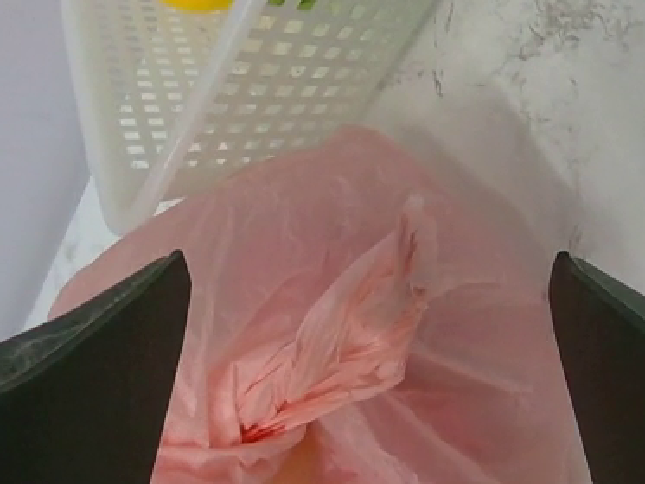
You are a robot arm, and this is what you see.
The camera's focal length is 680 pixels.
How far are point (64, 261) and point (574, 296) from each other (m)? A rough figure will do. 0.68 m.
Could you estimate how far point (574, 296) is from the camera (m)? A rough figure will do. 0.13 m.
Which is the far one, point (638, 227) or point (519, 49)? Point (519, 49).
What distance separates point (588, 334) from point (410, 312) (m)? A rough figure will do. 0.09 m.
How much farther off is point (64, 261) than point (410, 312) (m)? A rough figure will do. 0.53 m.
